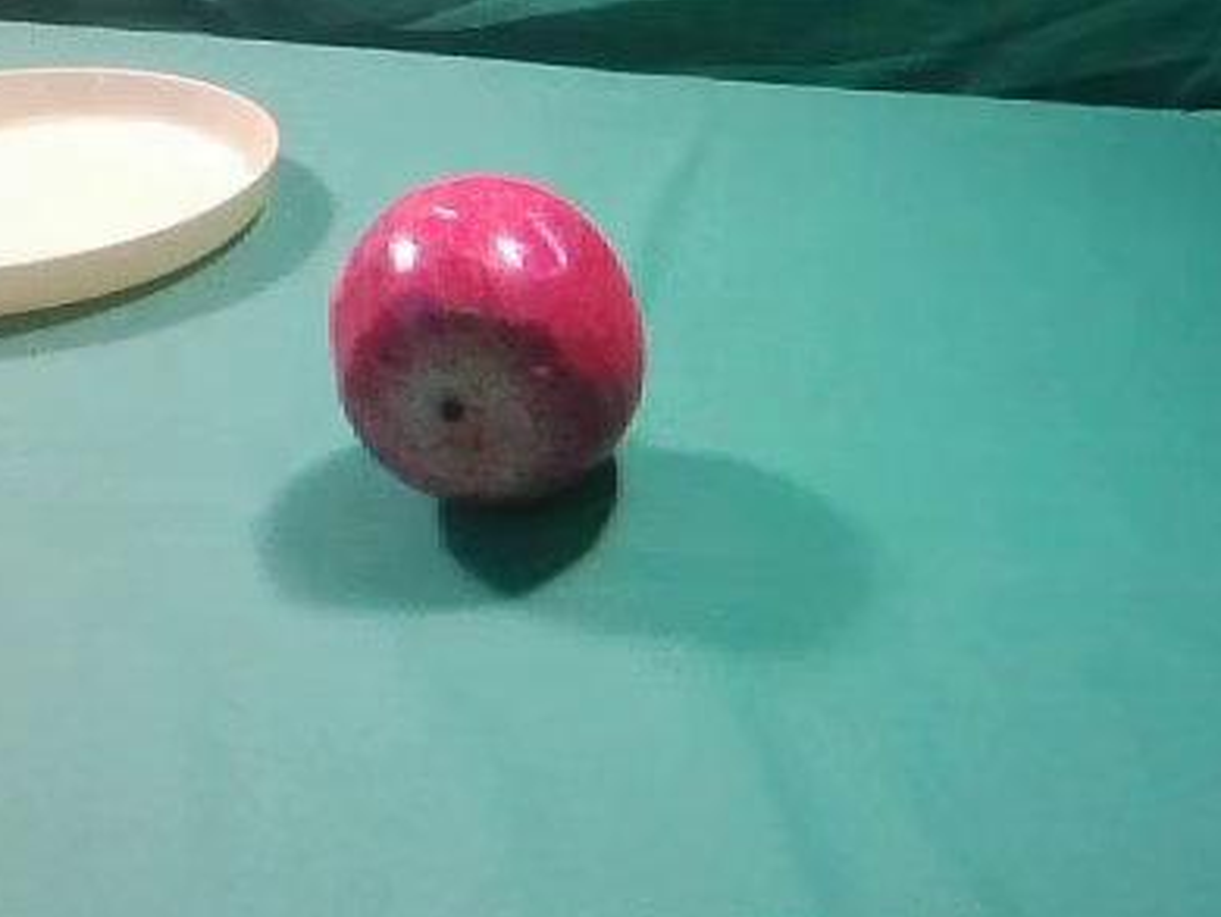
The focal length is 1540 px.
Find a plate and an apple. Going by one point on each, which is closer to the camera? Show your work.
Plate: at (32, 192), depth ≈ 55.2 cm
Apple: at (483, 336), depth ≈ 36.2 cm
Compare the depths: 36.2 < 55.2
Closer to the camera: apple
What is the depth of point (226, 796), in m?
0.324
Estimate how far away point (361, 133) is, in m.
0.613
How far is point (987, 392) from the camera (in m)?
0.465
